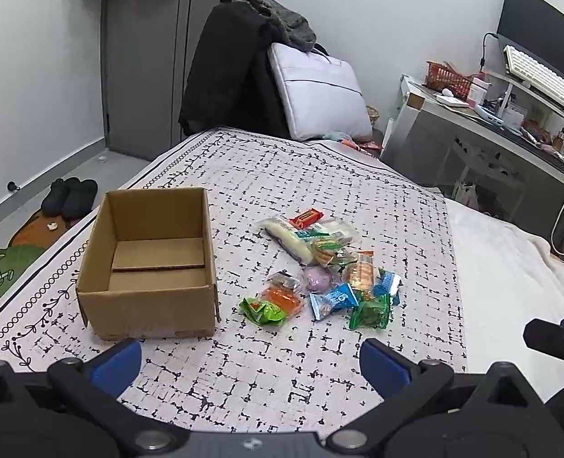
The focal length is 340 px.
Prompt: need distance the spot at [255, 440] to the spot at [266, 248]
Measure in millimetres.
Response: Around 488 mm.

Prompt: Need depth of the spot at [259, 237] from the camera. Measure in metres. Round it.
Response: Around 0.56 m.

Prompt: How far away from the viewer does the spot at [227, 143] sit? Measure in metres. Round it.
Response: Around 0.81 m.

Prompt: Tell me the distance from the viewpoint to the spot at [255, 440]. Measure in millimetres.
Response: Around 57 mm.

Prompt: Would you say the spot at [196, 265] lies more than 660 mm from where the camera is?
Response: No.

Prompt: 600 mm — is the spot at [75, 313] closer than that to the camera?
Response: Yes.

